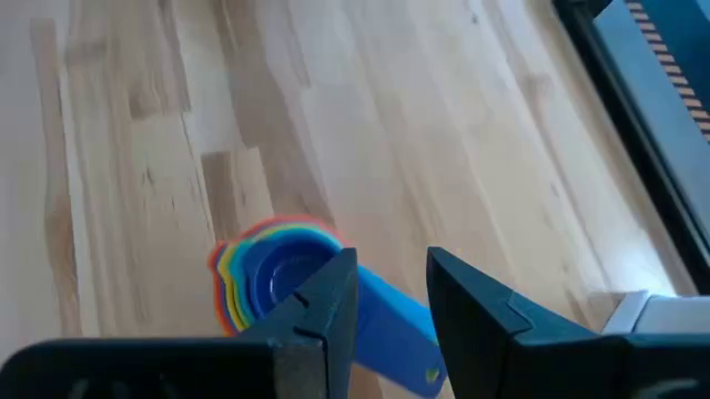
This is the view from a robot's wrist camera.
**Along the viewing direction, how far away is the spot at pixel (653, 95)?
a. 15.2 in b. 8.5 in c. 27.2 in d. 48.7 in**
a

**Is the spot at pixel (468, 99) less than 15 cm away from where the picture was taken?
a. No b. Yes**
a

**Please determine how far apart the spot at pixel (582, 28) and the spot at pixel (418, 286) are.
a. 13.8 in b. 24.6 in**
a

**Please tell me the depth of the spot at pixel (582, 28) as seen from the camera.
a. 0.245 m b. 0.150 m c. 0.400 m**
c

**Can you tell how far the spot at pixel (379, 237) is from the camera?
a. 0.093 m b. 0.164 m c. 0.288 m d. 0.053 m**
c

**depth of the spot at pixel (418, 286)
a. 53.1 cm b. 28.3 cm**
b

